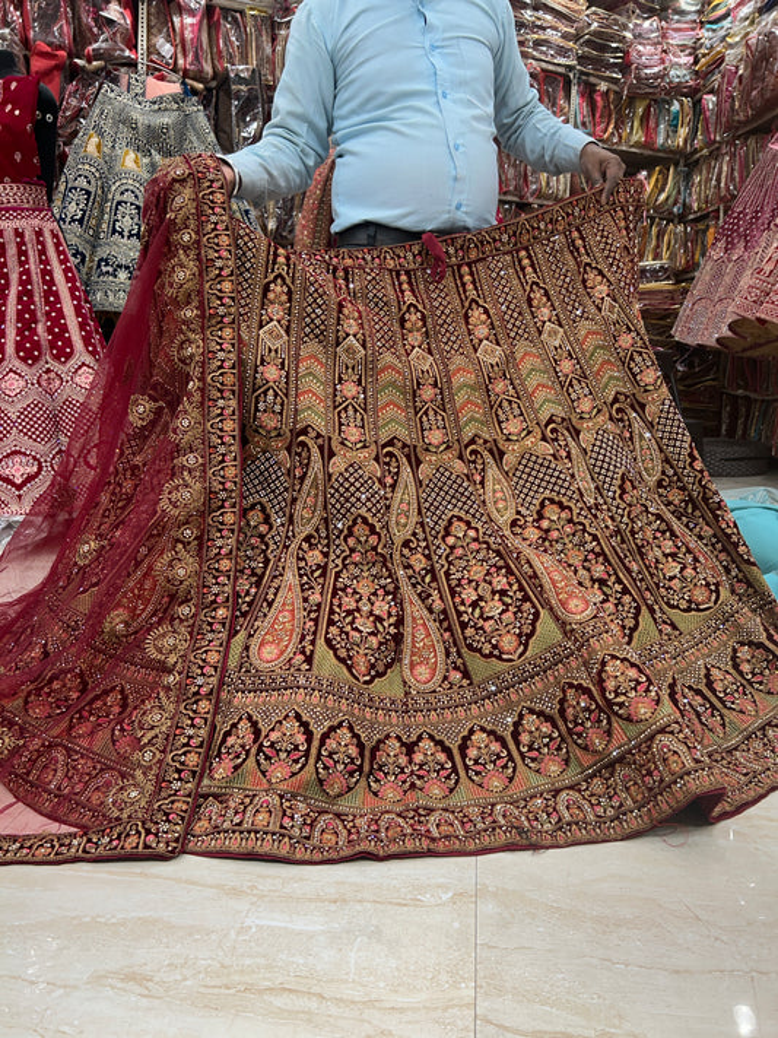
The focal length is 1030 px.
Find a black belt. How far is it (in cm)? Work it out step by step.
Position in the image: (374, 235)
Edge pixels: (337, 237), (422, 232)
Span in pixels = sqrt((422 - 337)^2 + (237 - 232)^2) = 85 px
Real span ≈ 19.2 cm
Distance from the camera = focal length * real span / span in pixels = 1030 * 19.2 / 85 = 232.7 cm
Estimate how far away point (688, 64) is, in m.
4.733
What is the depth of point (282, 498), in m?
2.033
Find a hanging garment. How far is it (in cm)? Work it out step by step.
Position in the image: (121, 181)
Edge pixels: (92, 304), (145, 79)
Span in pixels = sqrt((145 - 92)^2 + (304 - 79)^2) = 231 px
Real span ≈ 79.1 cm
Distance from the camera = focal length * real span / span in pixels = 1030 * 79.1 / 231 = 352.7 cm
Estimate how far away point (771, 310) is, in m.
3.378
